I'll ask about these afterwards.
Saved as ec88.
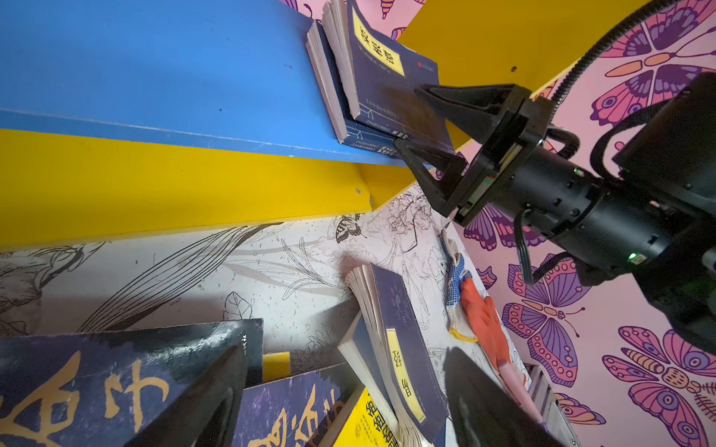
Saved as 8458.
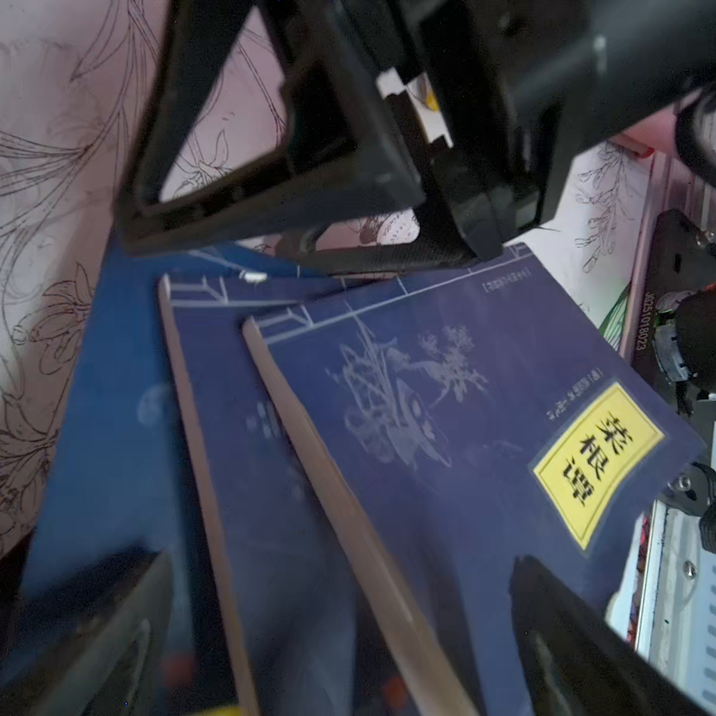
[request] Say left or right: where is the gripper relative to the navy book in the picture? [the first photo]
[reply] right
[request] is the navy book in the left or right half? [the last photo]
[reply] right
